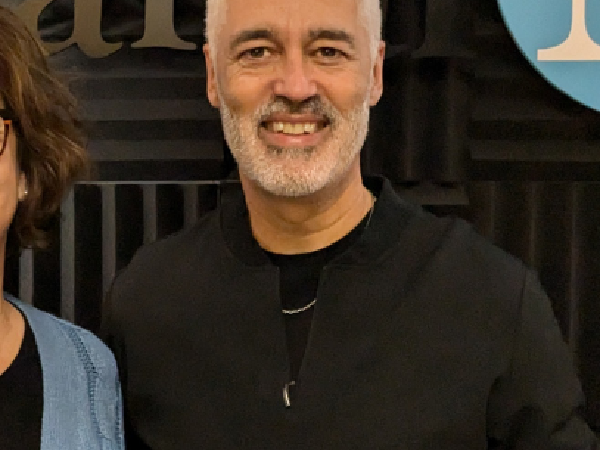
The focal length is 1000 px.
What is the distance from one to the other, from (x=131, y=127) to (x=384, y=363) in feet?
2.98

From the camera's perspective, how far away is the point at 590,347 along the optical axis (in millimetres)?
2449

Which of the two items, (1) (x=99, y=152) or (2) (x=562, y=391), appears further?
(1) (x=99, y=152)

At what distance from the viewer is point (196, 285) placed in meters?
1.77

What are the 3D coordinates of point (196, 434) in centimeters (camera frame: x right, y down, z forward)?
(-17, 35, 168)

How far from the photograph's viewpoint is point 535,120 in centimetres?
238

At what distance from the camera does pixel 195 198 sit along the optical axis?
7.55 feet

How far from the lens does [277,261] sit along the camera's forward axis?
5.78 feet

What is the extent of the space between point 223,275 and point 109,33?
0.77 meters

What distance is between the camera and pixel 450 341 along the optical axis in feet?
5.63

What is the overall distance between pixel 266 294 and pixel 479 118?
0.88 meters

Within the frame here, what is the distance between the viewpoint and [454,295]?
68.7 inches

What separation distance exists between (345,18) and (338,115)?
0.55 feet

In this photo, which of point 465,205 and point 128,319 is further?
point 465,205

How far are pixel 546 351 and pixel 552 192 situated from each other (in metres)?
0.73

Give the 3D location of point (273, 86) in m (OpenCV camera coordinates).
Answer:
(-0.05, -0.23, 1.68)

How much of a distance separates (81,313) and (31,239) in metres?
0.71

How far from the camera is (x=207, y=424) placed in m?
1.68

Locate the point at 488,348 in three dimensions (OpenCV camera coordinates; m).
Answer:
(0.31, 0.20, 1.72)

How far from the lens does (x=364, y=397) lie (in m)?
1.66

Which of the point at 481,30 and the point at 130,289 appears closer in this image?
the point at 130,289
